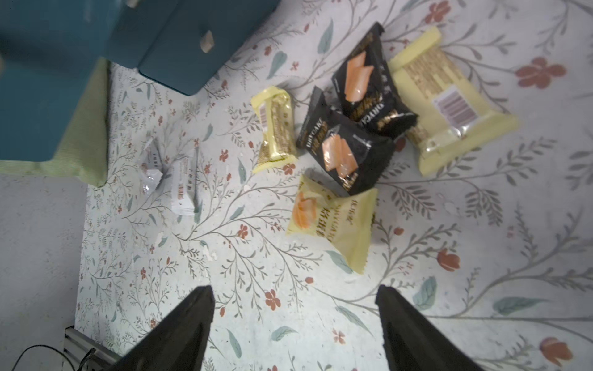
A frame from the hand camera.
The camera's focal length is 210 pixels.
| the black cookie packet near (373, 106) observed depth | 149 mm. |
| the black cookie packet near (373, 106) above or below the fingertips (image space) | Above. |
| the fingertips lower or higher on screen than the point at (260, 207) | Lower. |
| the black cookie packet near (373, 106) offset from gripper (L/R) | Right 56 mm. |
